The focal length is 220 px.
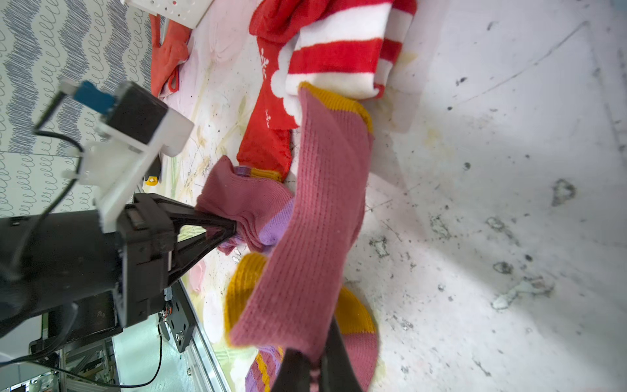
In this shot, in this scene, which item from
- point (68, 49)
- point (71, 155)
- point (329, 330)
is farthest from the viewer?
point (71, 155)

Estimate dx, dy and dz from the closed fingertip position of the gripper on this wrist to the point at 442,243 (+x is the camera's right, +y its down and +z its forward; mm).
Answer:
(74, -23, 29)

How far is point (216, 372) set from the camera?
293 mm

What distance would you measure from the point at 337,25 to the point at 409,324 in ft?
0.57

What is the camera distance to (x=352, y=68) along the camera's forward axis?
12.5 cm

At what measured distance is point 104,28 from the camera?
1.311 feet

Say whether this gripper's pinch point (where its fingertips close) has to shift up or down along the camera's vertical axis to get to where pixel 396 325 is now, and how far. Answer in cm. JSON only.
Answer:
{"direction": "down", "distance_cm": 3.0}

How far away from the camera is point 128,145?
5.73 inches

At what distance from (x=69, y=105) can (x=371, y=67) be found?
58.1cm

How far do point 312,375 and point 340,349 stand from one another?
11mm

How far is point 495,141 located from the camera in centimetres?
10.9

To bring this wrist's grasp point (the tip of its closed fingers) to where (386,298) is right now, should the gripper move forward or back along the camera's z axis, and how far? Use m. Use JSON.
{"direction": "forward", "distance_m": 0.050}

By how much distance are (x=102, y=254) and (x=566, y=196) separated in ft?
0.84

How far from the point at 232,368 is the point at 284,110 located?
0.29m

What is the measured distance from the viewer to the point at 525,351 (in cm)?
10.3

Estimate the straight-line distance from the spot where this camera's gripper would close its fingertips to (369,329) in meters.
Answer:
0.07

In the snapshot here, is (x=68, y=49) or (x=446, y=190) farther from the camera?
(x=68, y=49)

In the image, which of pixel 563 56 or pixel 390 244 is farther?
pixel 390 244

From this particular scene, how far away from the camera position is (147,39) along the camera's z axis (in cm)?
44.5

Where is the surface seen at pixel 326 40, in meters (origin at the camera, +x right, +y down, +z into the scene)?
(0.010, -0.087, 0.135)

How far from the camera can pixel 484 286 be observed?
11.2 centimetres

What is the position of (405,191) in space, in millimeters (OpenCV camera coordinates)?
(59, 0, 137)

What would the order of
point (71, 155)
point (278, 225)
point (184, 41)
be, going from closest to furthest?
point (278, 225) → point (184, 41) → point (71, 155)

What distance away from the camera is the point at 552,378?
3.83 inches

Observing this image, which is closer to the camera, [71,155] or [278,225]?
[278,225]

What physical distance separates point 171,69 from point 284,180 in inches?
11.80

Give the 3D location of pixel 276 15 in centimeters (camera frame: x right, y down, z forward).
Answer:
(-2.3, -11.2, 14.9)
